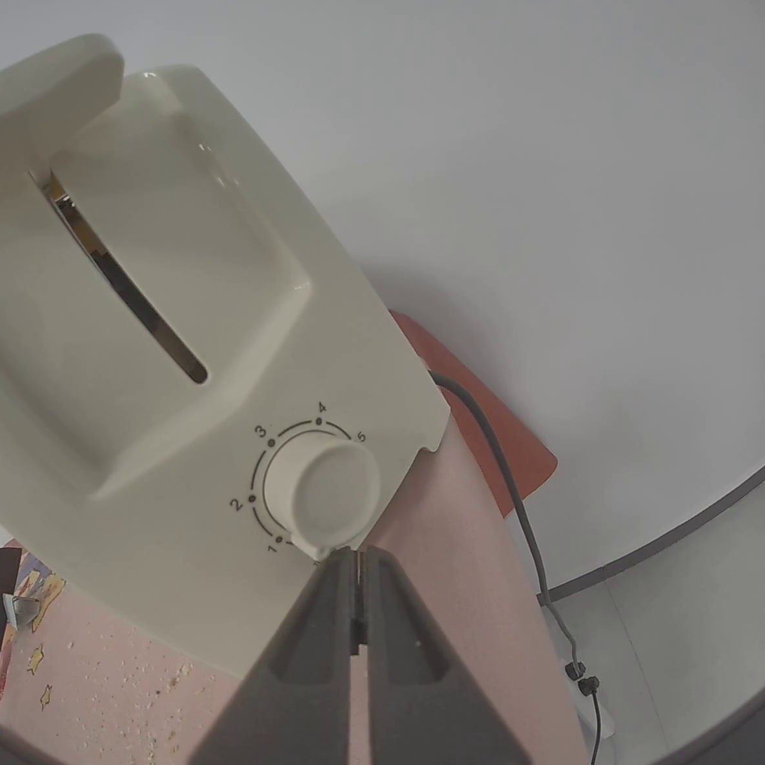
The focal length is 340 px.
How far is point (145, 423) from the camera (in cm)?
7.3
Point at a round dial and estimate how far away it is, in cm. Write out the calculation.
Location: (321, 484)
Opposite edges: (280, 523), (367, 449)
Span in the image = sqrt((367 - 280)**2 + (523 - 449)**2) = 114 px
Physical span ~ 2.9 cm
Distance from the camera = focal length * physical span / span in the image = 340 * 2.9 / 114 = 8.6 cm
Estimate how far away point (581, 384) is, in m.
0.317
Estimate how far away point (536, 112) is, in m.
0.193
